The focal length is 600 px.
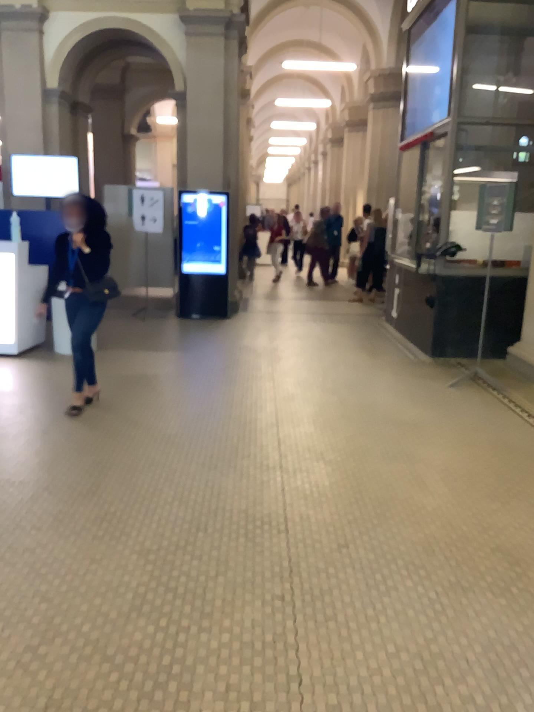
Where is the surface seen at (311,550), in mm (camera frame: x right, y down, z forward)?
(208, 922, 2729)

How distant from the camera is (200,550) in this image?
269 cm

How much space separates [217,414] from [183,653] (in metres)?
2.50

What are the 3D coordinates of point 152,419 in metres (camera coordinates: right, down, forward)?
(-0.82, 0.52, 4.36)

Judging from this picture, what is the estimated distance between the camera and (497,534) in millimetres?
2906

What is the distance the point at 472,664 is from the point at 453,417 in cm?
265

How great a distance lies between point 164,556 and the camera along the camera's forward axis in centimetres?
264

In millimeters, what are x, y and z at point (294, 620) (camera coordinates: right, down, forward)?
(109, 1024, 2256)

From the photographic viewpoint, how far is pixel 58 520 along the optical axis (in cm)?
292

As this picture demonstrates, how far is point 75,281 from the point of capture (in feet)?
14.7

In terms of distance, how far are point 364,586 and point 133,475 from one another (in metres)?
1.55

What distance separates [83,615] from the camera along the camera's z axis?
225 cm

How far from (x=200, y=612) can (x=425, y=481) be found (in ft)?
5.53

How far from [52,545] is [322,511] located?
4.31ft

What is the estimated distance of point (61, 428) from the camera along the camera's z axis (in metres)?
4.13

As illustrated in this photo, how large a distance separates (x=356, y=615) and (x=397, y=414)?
242 centimetres

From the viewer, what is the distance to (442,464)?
12.1 feet

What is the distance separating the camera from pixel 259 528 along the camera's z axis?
291 centimetres
